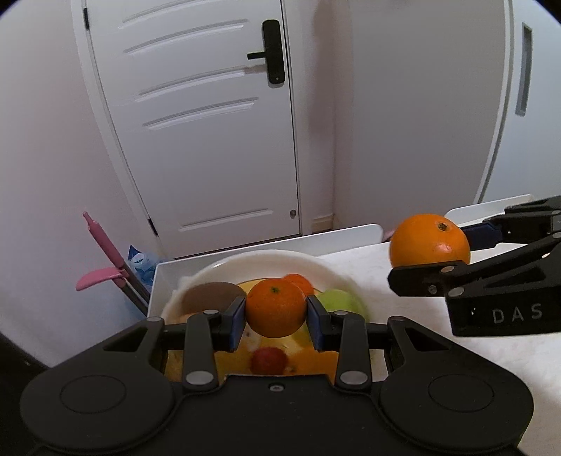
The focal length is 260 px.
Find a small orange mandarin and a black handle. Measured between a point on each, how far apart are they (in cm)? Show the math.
Small orange mandarin: pixel (276, 307), depth ≈ 13.2 cm
Black handle: pixel (271, 52), depth ≈ 81.0 cm
Difference in the image plane ≈ 76.4 cm
Depth difference = 81.0 − 13.2 = 67.8 cm
Distance = √(difference in the image plane² + depth difference²) = √(76.4² + 67.8²) = 102.1 cm
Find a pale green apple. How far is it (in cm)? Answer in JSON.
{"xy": [338, 300], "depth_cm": 20.6}
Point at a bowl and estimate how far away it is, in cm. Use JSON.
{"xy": [267, 257], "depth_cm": 28.4}
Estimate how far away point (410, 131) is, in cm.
57.6
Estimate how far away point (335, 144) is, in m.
1.145
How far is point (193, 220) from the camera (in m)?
1.283
